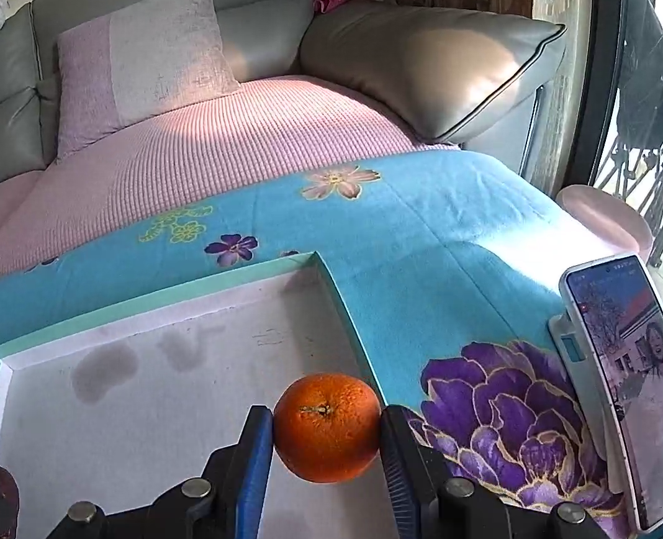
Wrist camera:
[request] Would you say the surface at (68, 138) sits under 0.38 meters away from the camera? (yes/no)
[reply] no
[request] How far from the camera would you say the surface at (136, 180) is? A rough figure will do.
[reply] 0.46 meters
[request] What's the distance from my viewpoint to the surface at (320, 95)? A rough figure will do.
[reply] 0.61 meters
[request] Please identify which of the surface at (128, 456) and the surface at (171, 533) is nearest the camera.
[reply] the surface at (171, 533)
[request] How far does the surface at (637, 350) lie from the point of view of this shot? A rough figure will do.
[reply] 0.16 meters
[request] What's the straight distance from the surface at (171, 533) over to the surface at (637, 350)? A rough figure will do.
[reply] 0.23 meters
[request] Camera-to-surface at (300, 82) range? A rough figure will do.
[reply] 0.71 meters
